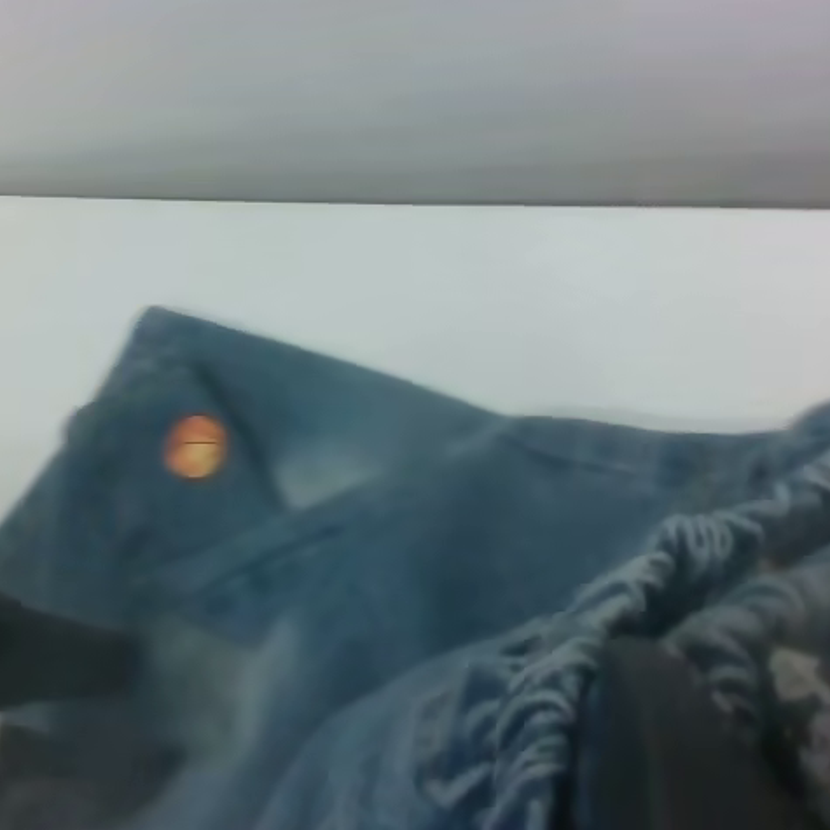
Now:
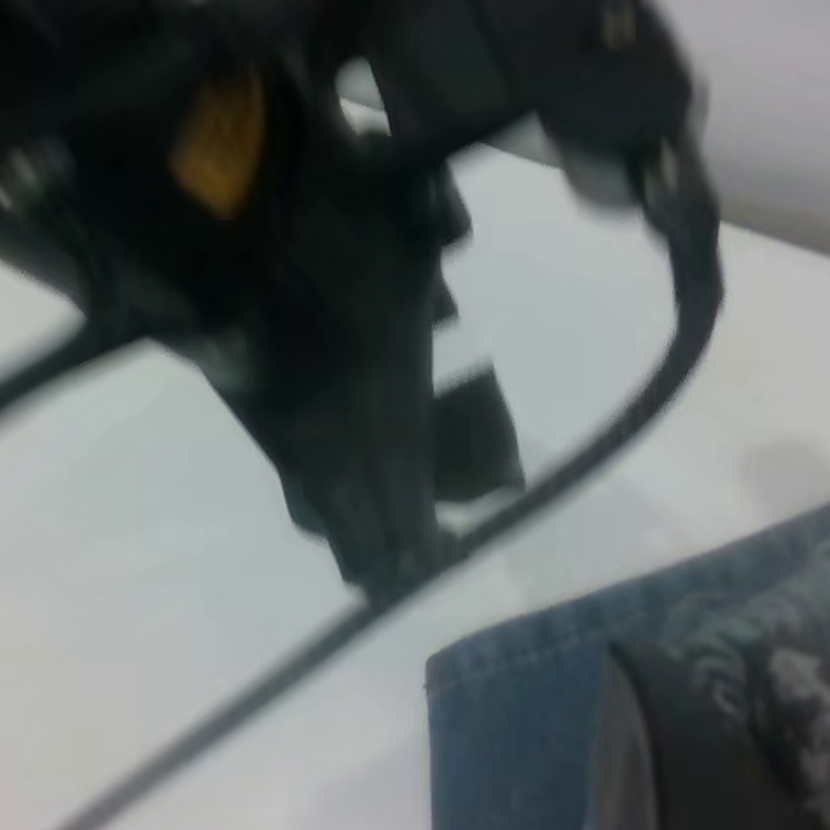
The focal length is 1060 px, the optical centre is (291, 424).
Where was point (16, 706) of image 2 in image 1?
out of view
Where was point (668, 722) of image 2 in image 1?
on the gripper
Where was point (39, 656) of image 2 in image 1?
out of view
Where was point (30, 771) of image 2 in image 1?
out of view
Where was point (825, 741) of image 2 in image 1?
on the gripper
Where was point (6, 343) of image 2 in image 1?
out of view
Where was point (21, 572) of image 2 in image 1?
out of view
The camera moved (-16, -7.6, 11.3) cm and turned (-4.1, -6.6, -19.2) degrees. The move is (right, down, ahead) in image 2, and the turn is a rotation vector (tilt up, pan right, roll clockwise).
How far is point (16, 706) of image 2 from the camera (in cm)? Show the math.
In image 1: out of view, so can't triangulate
Depth by eye ≈ 55.1 cm
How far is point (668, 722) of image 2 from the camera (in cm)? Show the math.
In image 1: it moves with the camera, so can't triangulate
Depth by eye ≈ 10.3 cm
